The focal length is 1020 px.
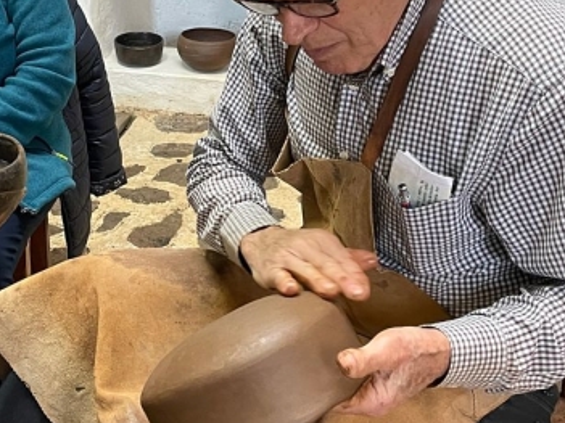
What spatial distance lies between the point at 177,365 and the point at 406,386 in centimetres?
31

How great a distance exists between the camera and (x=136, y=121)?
175 inches

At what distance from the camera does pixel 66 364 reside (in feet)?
5.38

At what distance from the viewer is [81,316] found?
1676mm

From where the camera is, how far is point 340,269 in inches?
59.4

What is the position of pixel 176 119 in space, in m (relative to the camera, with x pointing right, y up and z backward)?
(-0.47, 0.40, -4.48)

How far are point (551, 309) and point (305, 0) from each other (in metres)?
0.55

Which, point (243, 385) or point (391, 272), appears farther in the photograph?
point (391, 272)

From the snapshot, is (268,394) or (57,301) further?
(57,301)

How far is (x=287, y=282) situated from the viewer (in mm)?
1498

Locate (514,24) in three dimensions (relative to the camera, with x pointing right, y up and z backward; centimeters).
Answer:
(33, 27, -149)

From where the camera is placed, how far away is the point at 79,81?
2590mm

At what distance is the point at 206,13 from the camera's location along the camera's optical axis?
4900 mm

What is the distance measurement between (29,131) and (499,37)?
3.92 ft

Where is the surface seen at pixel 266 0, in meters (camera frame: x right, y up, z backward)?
(-0.02, 0.30, -1.44)

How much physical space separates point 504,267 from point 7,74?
127 centimetres

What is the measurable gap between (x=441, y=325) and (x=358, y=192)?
29 cm

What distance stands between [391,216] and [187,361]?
45cm

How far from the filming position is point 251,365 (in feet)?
4.37

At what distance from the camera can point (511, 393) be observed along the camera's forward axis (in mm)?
1585
